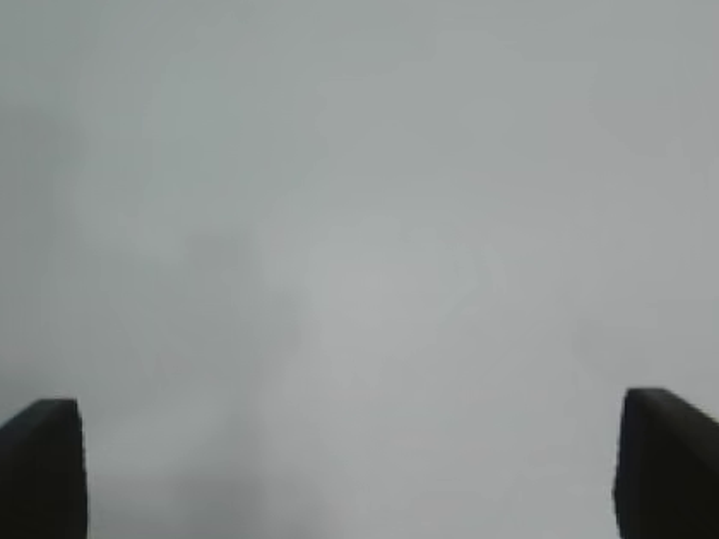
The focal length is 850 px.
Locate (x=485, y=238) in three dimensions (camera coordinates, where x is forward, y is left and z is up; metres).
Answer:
(0.401, -0.059, 0.015)

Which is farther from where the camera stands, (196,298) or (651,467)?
(196,298)

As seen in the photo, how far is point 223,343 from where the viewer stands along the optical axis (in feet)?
1.227

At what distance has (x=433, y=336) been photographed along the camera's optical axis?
0.380 metres

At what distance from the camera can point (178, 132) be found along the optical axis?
41.7 centimetres

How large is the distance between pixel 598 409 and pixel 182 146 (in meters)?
0.226

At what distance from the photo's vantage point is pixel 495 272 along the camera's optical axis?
0.394 metres

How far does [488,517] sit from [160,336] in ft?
0.513

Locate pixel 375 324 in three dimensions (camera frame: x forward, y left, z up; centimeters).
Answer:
(38.1, -0.7, -2.4)

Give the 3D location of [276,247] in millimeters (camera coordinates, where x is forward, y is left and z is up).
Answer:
(394, 38, 10)

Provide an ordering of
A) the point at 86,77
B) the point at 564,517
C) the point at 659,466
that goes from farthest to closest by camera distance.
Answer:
the point at 86,77
the point at 564,517
the point at 659,466

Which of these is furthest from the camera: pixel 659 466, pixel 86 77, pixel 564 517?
pixel 86 77

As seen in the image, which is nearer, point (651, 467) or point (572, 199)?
point (651, 467)

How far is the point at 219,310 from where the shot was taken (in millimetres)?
380

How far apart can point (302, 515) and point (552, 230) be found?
0.172m

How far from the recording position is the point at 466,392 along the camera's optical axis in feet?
1.216

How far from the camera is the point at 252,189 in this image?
40.6cm

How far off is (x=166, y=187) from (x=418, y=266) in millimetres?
125

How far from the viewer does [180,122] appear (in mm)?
419

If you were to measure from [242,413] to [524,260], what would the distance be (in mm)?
145

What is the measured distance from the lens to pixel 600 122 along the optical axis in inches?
16.99

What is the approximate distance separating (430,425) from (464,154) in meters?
0.135

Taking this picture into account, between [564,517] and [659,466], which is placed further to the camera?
[564,517]
